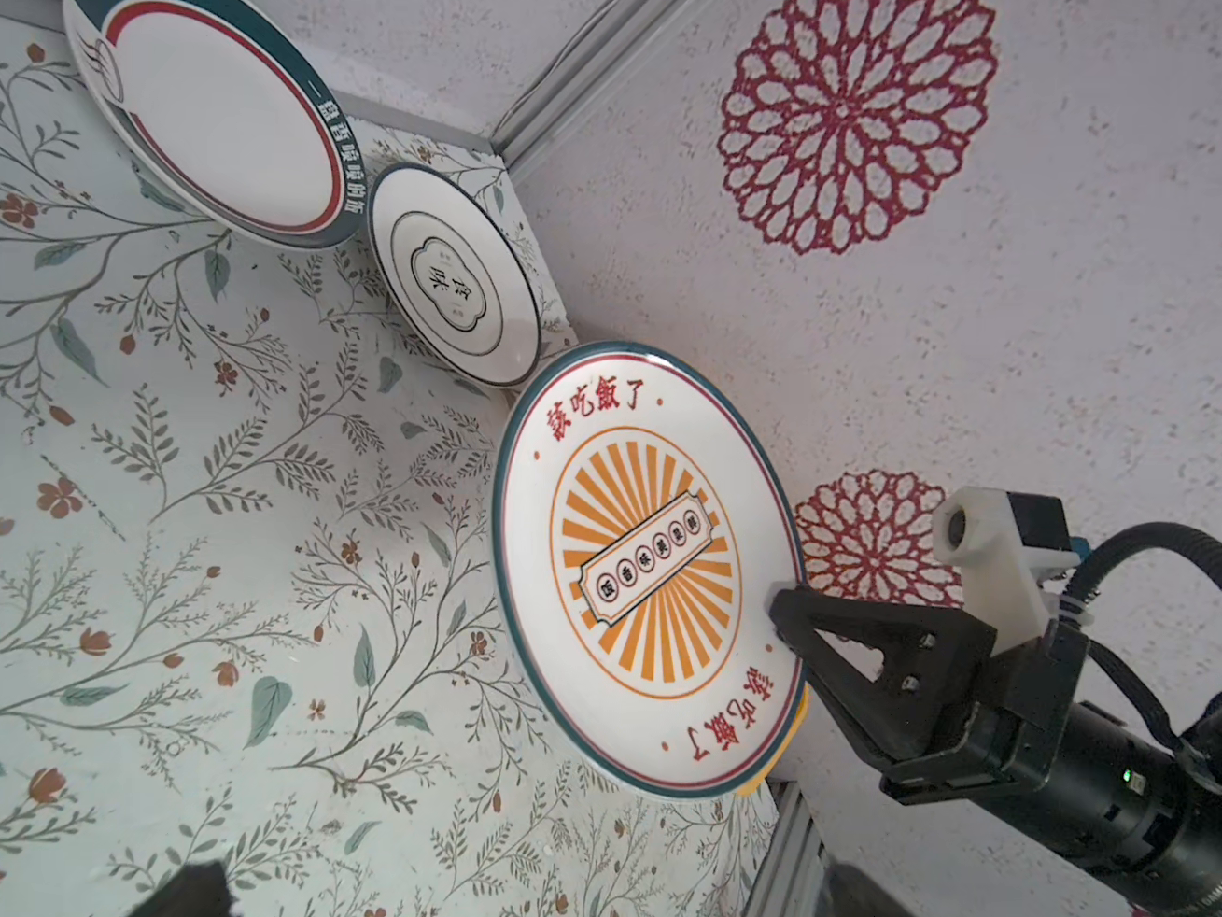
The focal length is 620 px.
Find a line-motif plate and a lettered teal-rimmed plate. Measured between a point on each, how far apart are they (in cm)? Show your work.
Line-motif plate: at (643, 536), depth: about 27.2 cm
Lettered teal-rimmed plate: at (220, 108), depth: about 39.1 cm
Difference in the image plane: about 34.8 cm
Depth difference = 39.1 - 27.2 = 11.9 cm
Total distance = sqrt(difference in the image plane^2 + depth difference^2) = sqrt(34.8^2 + 11.9^2) = 36.8 cm
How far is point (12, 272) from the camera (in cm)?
28.2
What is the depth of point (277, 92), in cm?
42.5
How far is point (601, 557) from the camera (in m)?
0.255
